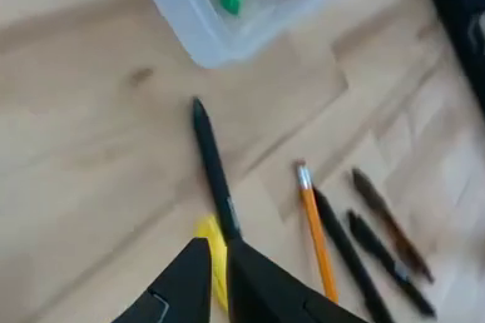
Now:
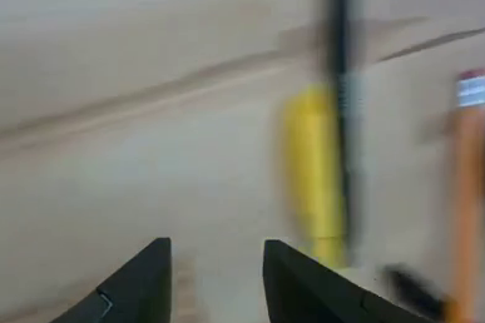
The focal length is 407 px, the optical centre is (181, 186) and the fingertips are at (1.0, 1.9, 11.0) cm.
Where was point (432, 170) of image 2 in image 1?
[296, 235]
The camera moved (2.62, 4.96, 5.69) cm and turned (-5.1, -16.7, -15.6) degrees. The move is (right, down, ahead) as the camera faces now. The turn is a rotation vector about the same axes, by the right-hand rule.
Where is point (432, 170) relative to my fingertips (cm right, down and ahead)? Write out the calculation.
In image 1: (296, 235)
Lens distortion: small
With the camera's turn undone = (296, 235) rotated by (5.1, 16.7, 15.6) degrees = (421, 253)
Parallax in y = 253 - 170 = 83 px
Pixels from centre = 253 - 186 = 67 px
Depth = (focal length * move down - pixels from centre * move ahead) / parallax = (407 * 4.96 - 67 * 5.69) / 83 = (2018.72 - 381.23) / 83 = 1637.49 / 83 = 19.7 cm
Right of the camera ~ 12.3 cm
Down from the camera ~ -0.7 cm
From the fingertips = (right, down, depth) - fingertips = (12.3, -0.7, 19.7) - (1.0, 1.9, 11.0) = (11.3, -2.6, 8.7) cm
Between the fingers? no
